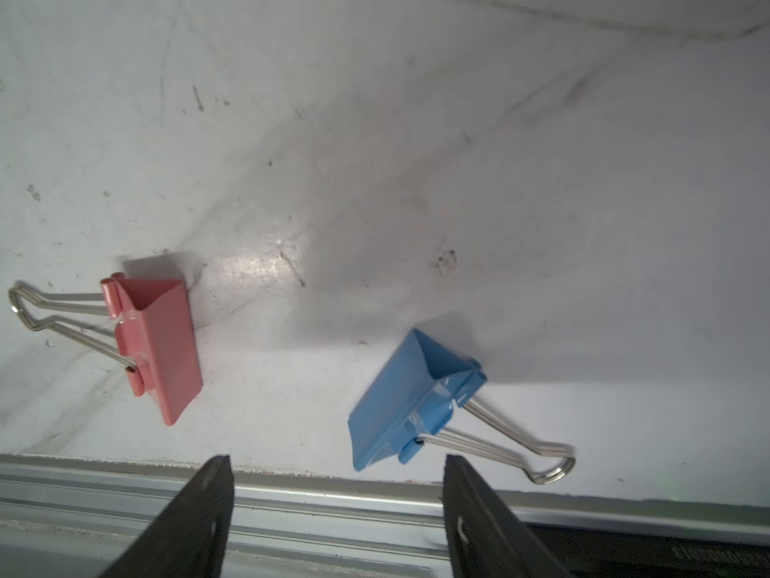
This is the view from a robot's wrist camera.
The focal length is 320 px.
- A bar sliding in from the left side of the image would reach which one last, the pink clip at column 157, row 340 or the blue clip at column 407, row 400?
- the blue clip
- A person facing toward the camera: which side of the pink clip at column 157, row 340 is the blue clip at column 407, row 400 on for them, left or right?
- left
